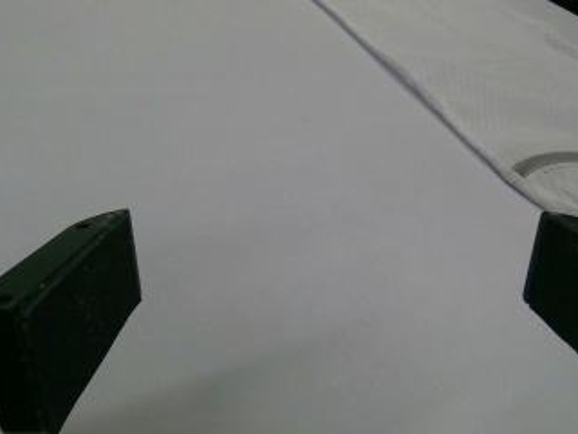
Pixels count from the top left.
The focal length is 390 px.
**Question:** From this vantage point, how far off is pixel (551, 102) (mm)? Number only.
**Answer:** 370

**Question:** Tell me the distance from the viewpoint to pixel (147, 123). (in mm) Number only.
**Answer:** 231

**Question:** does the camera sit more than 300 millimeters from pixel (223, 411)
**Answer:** No

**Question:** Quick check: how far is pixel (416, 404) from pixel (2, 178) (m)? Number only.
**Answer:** 0.207

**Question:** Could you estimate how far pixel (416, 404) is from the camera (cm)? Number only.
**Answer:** 15.1

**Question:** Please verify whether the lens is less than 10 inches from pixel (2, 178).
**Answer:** Yes

